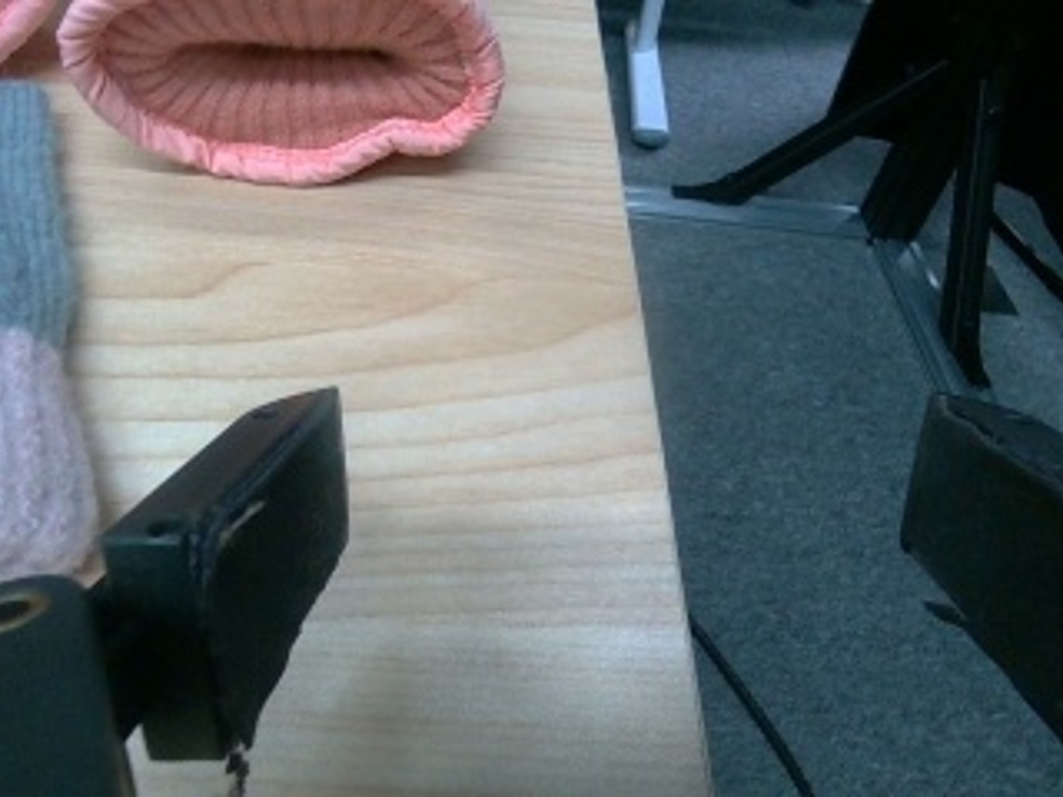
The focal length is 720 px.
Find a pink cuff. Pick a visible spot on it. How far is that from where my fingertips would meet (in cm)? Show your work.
Where the fingertips would meet: pixel (610, 453), depth ≈ 11.2 cm
Pink cuff: pixel (284, 91), depth ≈ 17.6 cm
Ahead = object depth - fingertip depth = 17.6 - 11.2 = 6.4 cm
Right of the fingertips ≈ -7.5 cm
Down from the fingertips ≈ -8.4 cm
Straight-line distance = √(ahead² + right² + down²) = √(6.4² + (-7.5)² + (-8.4)²) = 13.0 cm
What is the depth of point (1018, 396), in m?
1.043
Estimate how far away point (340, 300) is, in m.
0.162
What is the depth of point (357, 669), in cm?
11.1
